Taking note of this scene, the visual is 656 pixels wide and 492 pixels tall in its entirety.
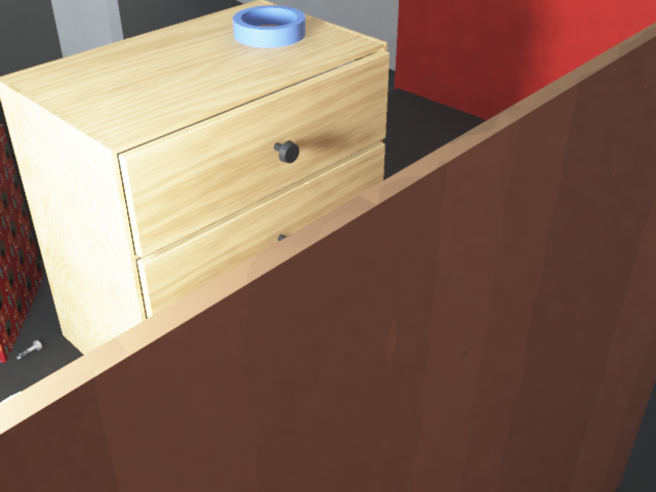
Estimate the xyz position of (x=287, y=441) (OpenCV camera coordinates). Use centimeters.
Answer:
(-3.4, 16.2, 64.2)

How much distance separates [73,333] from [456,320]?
0.608m

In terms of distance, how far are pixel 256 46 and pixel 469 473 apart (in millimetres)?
634

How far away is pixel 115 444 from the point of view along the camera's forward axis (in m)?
0.484

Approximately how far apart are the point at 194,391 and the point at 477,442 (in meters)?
0.585

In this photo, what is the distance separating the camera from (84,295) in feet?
3.378

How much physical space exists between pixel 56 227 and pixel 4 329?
226 millimetres

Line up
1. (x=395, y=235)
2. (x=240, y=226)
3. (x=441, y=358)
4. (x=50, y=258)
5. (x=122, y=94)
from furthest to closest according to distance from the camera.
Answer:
(x=50, y=258)
(x=240, y=226)
(x=122, y=94)
(x=441, y=358)
(x=395, y=235)

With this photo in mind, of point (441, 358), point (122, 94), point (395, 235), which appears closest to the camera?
point (395, 235)

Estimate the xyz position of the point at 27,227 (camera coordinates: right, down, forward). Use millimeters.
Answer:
(-472, -30, 1216)

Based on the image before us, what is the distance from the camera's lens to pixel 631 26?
144.8cm

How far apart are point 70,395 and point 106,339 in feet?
2.042

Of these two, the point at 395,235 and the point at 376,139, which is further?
the point at 376,139

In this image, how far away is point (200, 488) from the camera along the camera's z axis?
575mm

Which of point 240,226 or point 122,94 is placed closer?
point 122,94

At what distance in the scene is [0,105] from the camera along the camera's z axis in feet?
7.326

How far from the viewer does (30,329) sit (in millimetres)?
1184

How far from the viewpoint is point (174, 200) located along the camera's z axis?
2.832 feet

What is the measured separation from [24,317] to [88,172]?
0.446 metres

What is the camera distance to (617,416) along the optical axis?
1623mm

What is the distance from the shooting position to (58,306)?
1131mm

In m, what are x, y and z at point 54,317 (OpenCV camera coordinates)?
(-0.426, 0.111, 1.208)
